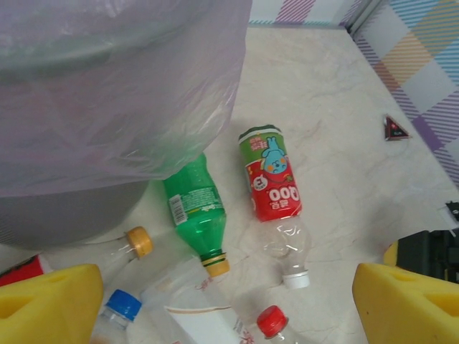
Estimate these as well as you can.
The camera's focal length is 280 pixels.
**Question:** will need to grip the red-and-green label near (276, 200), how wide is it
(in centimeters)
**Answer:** 5.7

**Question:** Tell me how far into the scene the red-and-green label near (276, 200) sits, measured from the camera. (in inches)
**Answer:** 13.4

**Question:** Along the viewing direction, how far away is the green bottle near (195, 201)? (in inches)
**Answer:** 12.0

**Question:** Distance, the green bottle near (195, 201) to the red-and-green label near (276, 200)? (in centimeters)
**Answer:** 10.0

